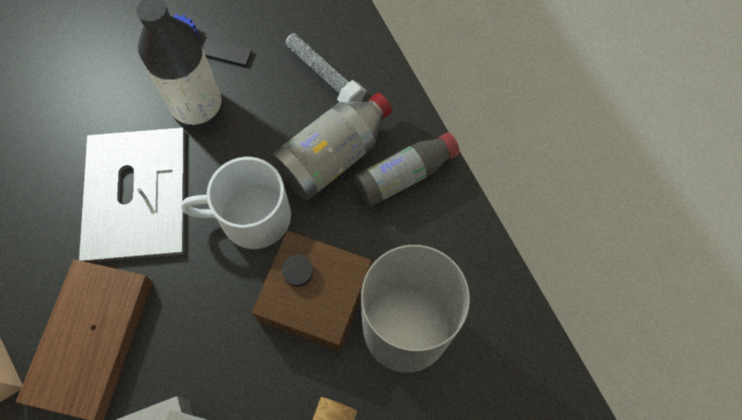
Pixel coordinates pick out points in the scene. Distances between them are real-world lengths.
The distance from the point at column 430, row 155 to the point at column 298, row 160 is 157 millimeters.
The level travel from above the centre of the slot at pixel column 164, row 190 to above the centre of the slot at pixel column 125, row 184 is 49 millimeters.
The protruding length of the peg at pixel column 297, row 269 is 11 millimeters.
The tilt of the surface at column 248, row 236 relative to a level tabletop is 90°.
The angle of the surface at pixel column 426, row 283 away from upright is 1°.
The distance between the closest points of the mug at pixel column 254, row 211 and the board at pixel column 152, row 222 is 20 millimeters.
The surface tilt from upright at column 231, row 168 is 1°.
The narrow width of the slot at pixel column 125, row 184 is 20 millimeters.
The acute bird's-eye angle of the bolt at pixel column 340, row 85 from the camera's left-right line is 46°.
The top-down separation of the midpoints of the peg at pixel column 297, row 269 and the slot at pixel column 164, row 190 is 204 millimeters.
